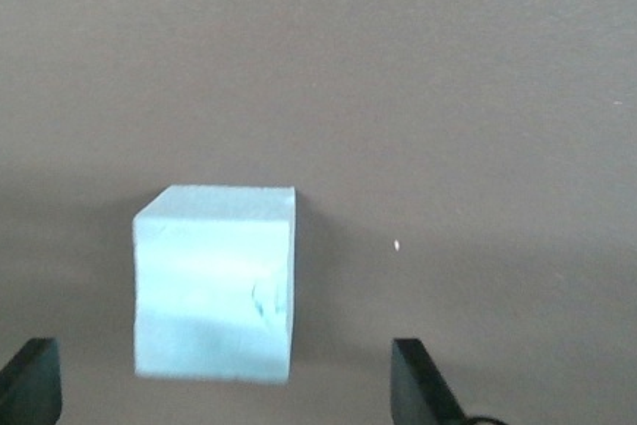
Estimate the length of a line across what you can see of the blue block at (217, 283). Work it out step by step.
Actual size ~ 5.6 cm
Edges: (134, 281), (293, 286)
Apparent size = sqrt((293 - 134)**2 + (286 - 281)**2) = 159 px
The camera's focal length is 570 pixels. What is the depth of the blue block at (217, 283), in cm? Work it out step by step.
Distance from the camera = focal length * actual size / apparent size = 570 * 5.6 / 159 = 20.1 cm
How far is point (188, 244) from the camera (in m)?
0.199
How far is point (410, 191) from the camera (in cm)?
25.6
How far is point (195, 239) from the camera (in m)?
0.199
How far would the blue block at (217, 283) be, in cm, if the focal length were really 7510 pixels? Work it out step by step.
Distance from the camera = focal length * actual size / apparent size = 7510 * 5.6 / 159 = 264.5 cm
